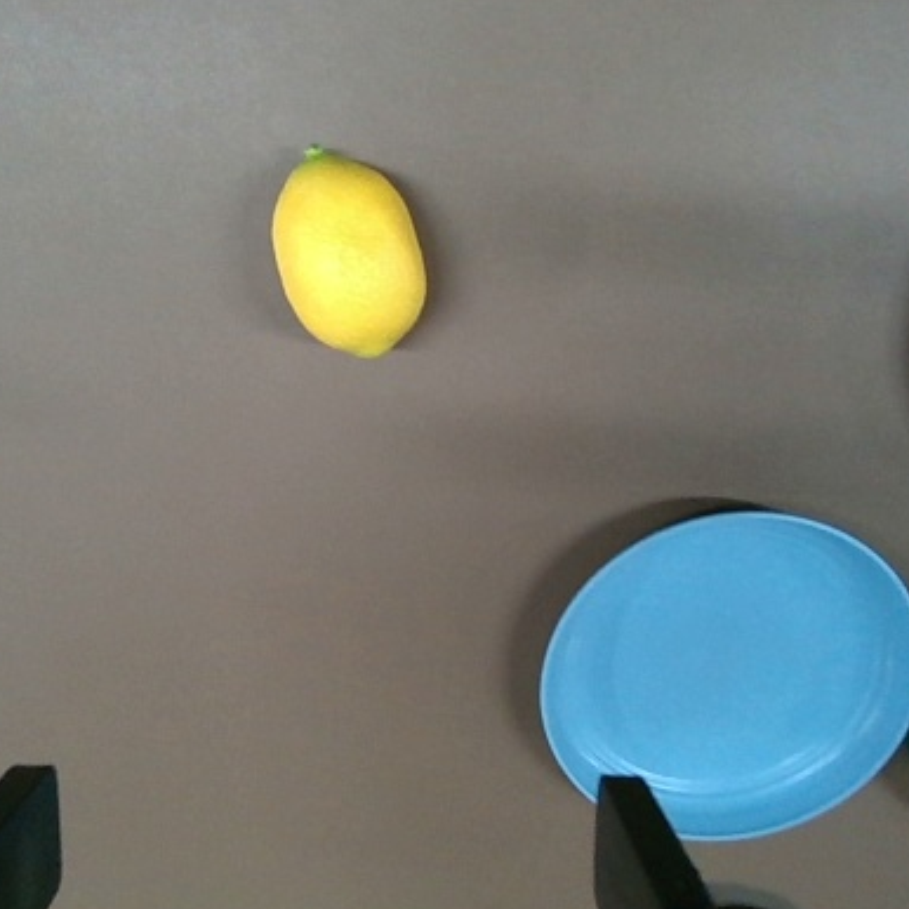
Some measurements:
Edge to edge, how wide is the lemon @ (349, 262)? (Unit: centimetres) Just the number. 6.0
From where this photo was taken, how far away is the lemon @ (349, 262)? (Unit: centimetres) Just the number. 38.0
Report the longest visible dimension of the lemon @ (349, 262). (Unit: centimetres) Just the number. 9.5
